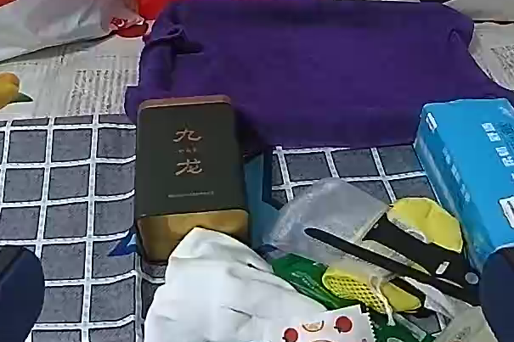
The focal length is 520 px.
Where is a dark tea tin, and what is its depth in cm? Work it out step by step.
Pixel: (192, 171)
Endpoints: (134, 183), (245, 173)
Span in pixels = sqrt((245 - 134)**2 + (183 - 173)**2) = 111 px
Physical span ~ 7.8 cm
Depth = focal length * physical span / span in pixels = 520 * 7.8 / 111 = 36.5 cm
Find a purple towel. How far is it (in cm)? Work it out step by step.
Pixel: (315, 64)
Endpoints: (136, 81), (491, 78)
Span in pixels = sqrt((491 - 136)**2 + (81 - 78)**2) = 355 px
Physical span ~ 35.1 cm
Depth = focal length * physical span / span in pixels = 520 * 35.1 / 355 = 51.4 cm
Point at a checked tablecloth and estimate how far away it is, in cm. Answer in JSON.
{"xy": [18, 192], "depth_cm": 41.1}
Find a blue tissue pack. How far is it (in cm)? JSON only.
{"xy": [494, 179], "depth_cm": 36.2}
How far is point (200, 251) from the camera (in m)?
0.341
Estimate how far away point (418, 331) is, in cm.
32.0
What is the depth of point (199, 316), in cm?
30.2
